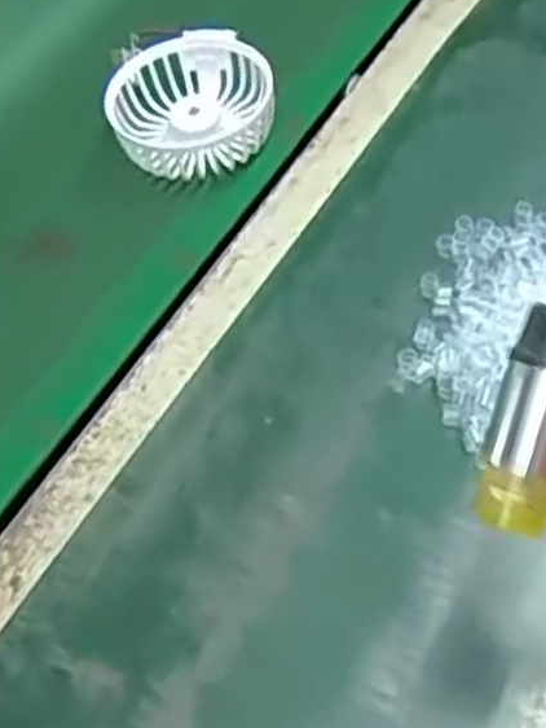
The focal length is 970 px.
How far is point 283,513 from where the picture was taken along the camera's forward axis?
0.390 metres

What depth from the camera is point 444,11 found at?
0.554 metres

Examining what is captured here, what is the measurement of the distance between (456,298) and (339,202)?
0.089 meters

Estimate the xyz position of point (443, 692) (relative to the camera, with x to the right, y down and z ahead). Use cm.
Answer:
(5.9, 11.3, 34.6)

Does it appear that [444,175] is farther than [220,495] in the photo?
Yes

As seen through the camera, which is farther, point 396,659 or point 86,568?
point 86,568

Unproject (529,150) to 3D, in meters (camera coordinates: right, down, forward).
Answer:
(0.133, -0.110, 0.487)

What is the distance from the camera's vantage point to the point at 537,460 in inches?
10.08

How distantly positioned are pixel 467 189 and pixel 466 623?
0.217 meters

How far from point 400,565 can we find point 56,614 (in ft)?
0.427

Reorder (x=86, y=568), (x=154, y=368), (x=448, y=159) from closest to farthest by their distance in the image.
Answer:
(x=86, y=568)
(x=154, y=368)
(x=448, y=159)

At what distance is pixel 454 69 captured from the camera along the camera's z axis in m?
0.523

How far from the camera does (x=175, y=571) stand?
384mm

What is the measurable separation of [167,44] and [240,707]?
0.355 metres

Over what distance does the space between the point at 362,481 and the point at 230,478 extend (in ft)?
0.176

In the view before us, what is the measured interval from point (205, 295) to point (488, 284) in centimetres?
13.3

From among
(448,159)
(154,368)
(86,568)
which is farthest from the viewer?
(448,159)

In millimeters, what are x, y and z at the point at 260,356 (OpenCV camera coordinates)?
(-5, -4, 432)

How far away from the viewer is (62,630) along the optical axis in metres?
0.375

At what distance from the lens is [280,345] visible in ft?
1.422

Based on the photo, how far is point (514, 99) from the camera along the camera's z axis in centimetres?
50.7

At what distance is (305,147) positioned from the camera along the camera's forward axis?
0.512 meters

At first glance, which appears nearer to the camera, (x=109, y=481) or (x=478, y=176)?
(x=109, y=481)
